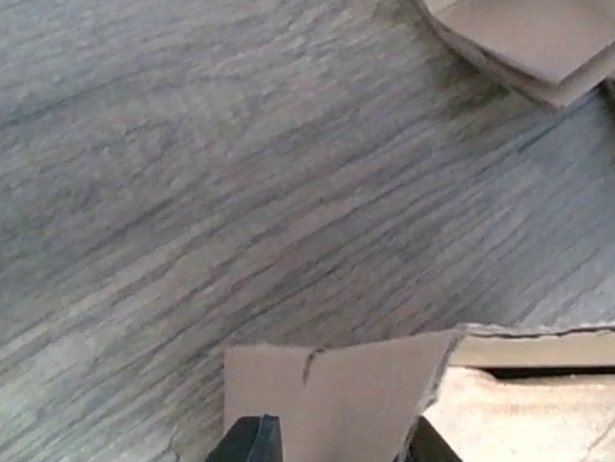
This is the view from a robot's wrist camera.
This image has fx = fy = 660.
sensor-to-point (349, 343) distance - 23.6 centimeters
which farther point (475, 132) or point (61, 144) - point (475, 132)
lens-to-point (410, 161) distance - 25.9 centimeters
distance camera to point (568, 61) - 24.6 centimeters
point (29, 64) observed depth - 22.8 centimeters
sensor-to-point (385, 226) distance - 25.0 centimeters
